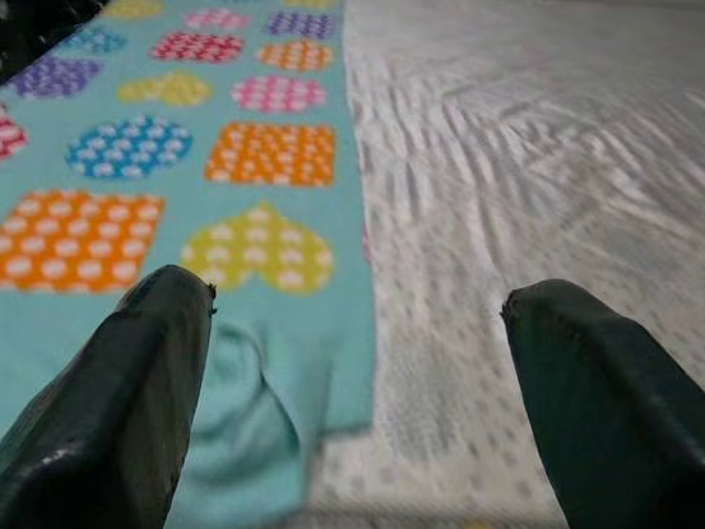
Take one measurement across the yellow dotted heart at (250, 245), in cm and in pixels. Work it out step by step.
Physical span ≈ 12.7 cm
Opposite edges: (187, 242), (330, 251)
Span in the image = √((330 − 187)² + (251 − 242)²) = 143 px
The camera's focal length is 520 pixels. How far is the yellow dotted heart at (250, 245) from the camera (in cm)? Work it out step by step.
Distance from the camera = focal length × physical span ÷ span in the image = 520 × 12.7 ÷ 143 = 46.2 cm
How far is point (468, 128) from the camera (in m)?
0.691
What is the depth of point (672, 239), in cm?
51.7
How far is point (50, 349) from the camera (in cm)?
35.8
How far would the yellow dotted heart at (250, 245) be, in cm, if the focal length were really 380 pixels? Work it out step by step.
Distance from the camera = focal length × physical span ÷ span in the image = 380 × 12.7 ÷ 143 = 33.7 cm
